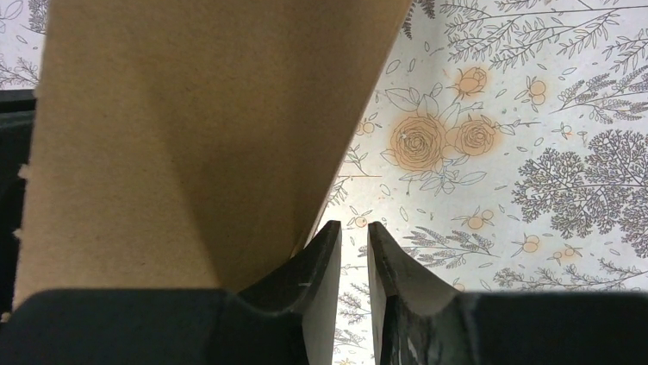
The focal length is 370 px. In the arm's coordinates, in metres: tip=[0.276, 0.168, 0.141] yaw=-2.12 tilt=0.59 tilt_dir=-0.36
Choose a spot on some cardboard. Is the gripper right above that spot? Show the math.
Cardboard: pixel (210, 72)
Going straight down, the gripper lands at: (378, 154)
Offset right in the image ~ -0.033 m
Offset up in the image ~ 0.061 m
Image right, in the arm's axes = (cos(yaw), sin(yaw)) = (cos(-2.12), sin(-2.12)) = (-0.522, -0.853)
Image up, in the arm's axes = (-sin(yaw), cos(yaw)) = (0.853, -0.522)
Move = offset right * image right + offset up * image up = -0.033 * (-0.522, -0.853) + 0.061 * (0.853, -0.522) = (0.069, -0.004) m
Goal = tip + move = (0.276, 0.168) + (0.069, -0.004) = (0.345, 0.164) m
Length of the move = sqrt(0.069**2 + (-0.004)**2) = 0.069 m
Lined up (within 0.02 m)? 0.069 >= 0.02, so no
